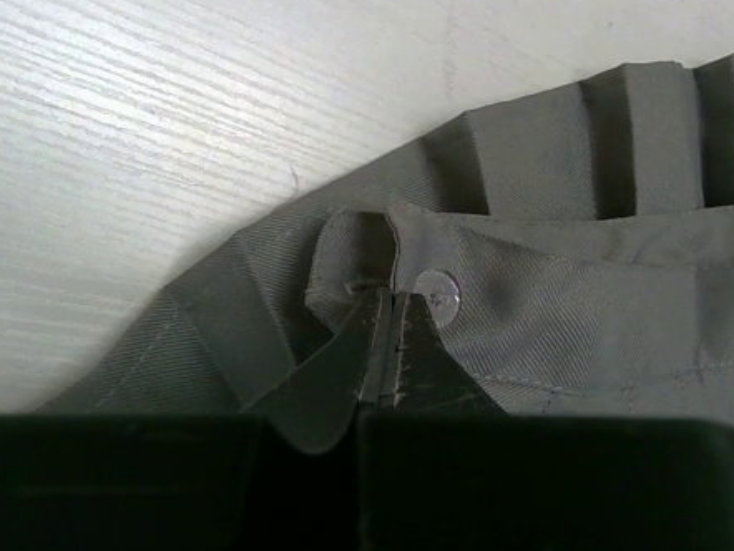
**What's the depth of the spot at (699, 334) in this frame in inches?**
9.8 inches

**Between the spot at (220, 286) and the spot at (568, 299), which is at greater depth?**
the spot at (568, 299)

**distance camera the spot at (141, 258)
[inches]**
6.9 inches

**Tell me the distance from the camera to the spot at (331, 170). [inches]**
7.7 inches

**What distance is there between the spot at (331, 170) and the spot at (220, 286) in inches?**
1.9 inches

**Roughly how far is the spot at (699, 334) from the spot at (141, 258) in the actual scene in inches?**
8.1 inches

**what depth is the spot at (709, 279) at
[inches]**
9.7 inches

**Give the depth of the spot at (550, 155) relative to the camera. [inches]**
8.8 inches

